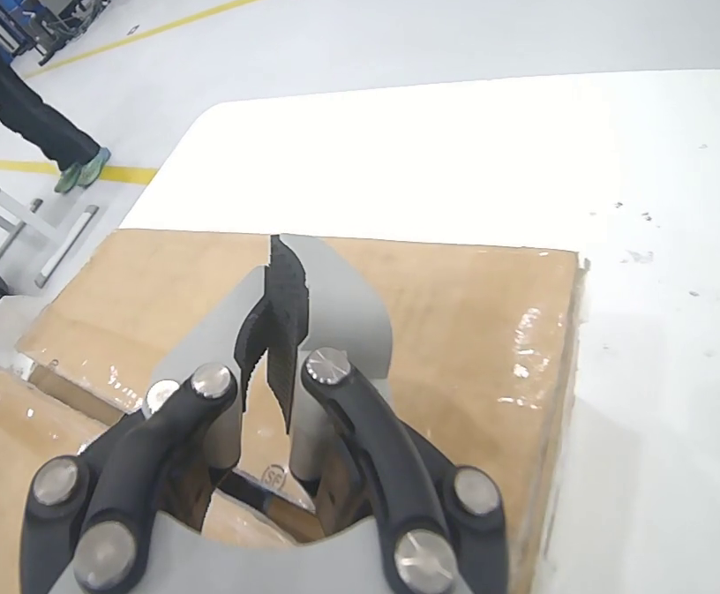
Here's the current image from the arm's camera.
(1) Estimate depth: the brown lid at (449, 314). Use centimeters. Round it.
Solution: That's 17 centimetres.
(2) How much distance separates the camera from pixel (178, 4)? Use centimeters. Round it.
Solution: That's 295 centimetres.
(3) Has pixel (447, 80) got more than 200 centimetres of space between it and the camera?
Solution: No
(4) What's the camera depth reading for pixel (640, 162)? Use centimeters. Round it.
Solution: Around 36 centimetres.
(5) I'd like the distance from the camera to pixel (97, 166). Use centimeters. Round it.
Solution: Maybe 201 centimetres.
(6) Estimate the distance from the camera to pixel (290, 34). Use centimeters. Round it.
Solution: That's 197 centimetres.
